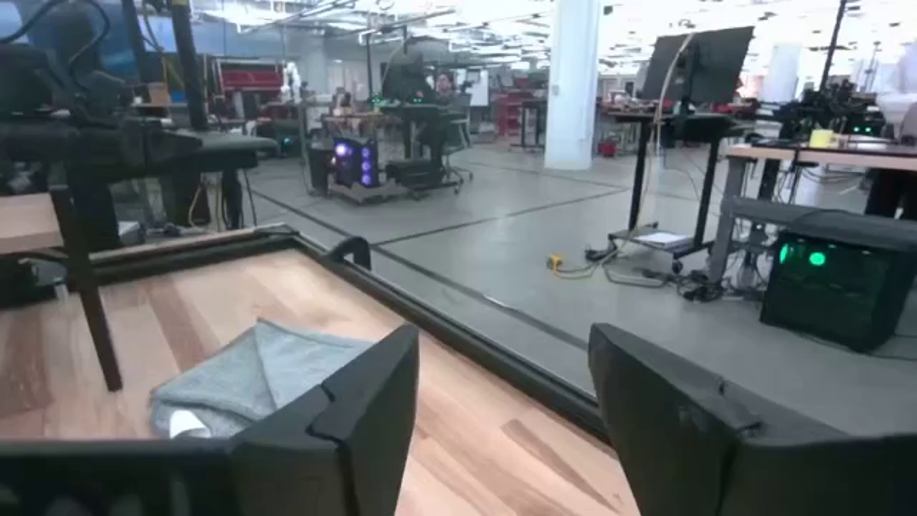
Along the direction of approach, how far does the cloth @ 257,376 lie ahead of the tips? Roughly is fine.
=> 10 inches
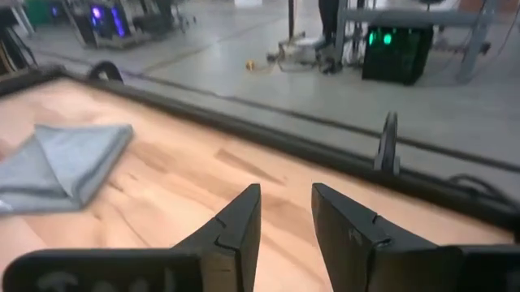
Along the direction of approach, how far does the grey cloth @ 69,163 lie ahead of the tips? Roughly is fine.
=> 7 inches
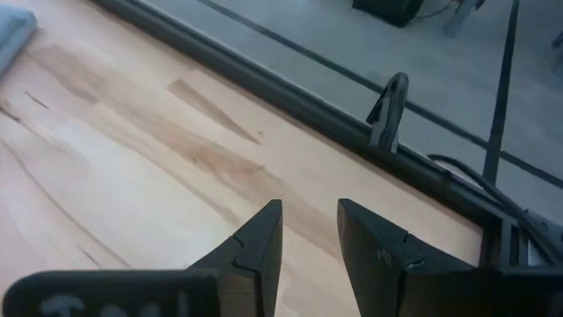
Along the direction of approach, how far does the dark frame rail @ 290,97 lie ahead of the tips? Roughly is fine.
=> 7 inches
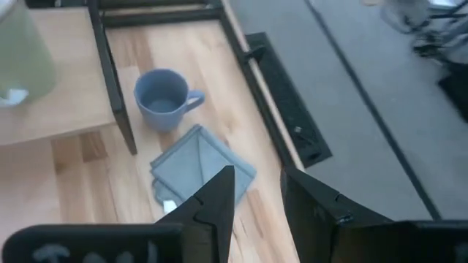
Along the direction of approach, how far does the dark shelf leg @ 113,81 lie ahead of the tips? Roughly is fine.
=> 8 inches
